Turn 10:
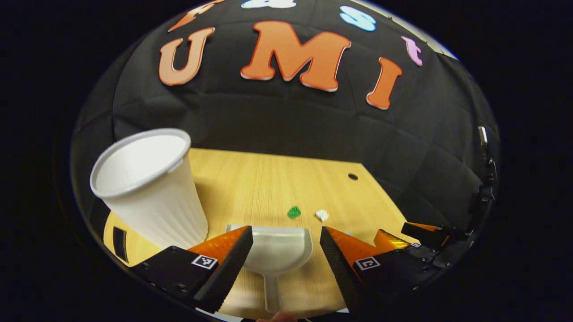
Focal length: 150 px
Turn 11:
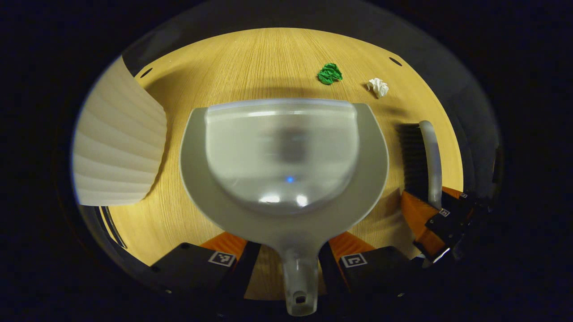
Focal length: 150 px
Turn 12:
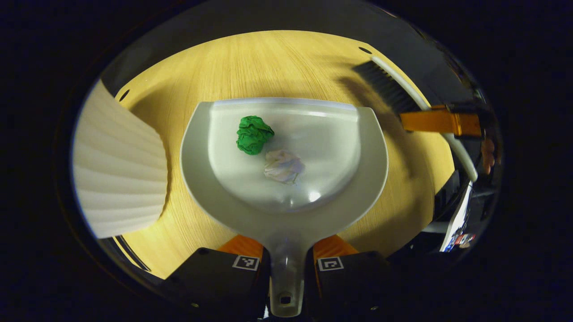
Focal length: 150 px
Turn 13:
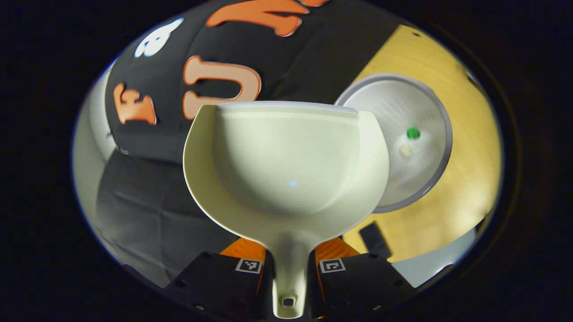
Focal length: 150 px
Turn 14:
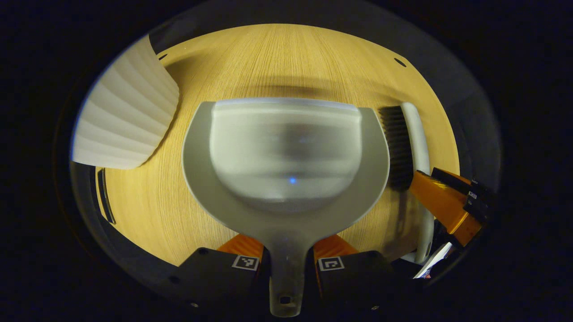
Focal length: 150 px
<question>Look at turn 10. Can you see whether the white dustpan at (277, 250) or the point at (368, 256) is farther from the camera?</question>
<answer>the white dustpan at (277, 250)</answer>
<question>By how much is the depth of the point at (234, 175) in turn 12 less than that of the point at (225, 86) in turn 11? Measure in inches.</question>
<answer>1.0 in</answer>
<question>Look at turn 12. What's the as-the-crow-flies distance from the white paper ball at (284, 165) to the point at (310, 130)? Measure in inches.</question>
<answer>1.9 in</answer>
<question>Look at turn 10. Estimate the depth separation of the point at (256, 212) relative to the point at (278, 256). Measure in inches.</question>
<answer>3.7 in</answer>
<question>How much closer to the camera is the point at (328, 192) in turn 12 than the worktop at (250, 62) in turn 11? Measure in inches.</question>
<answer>1.4 in</answer>
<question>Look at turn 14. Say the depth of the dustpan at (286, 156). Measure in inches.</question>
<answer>5.4 in</answer>
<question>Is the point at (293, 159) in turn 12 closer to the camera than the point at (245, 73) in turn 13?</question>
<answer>yes</answer>
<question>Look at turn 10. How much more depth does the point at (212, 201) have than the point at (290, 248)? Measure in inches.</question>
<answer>3.1 in</answer>
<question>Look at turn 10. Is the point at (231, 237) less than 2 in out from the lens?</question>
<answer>no</answer>
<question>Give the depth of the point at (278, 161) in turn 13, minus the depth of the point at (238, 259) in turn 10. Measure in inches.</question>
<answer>2.1 in</answer>
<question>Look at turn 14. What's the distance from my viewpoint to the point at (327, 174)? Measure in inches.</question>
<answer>5.3 in</answer>
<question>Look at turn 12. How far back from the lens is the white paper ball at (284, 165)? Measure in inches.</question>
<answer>5.2 in</answer>
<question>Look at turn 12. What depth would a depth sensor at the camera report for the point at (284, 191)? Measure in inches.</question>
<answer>5.3 in</answer>
